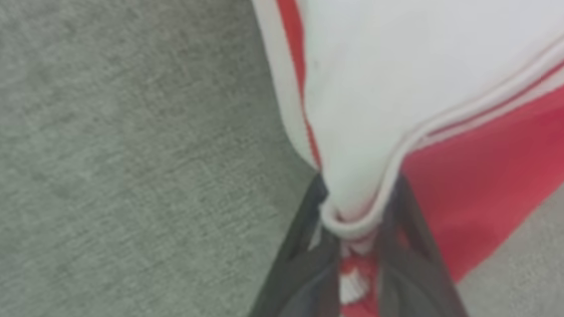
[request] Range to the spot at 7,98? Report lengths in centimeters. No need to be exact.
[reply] Estimated at 11 cm.
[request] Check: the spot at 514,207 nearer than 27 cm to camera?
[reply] yes
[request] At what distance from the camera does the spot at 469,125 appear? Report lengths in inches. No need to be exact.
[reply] I'd estimate 4 in.
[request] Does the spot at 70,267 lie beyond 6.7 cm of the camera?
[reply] yes
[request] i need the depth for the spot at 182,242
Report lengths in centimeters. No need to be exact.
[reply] Its depth is about 12 cm.
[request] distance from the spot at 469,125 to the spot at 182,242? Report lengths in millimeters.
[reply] Close to 69 mm.
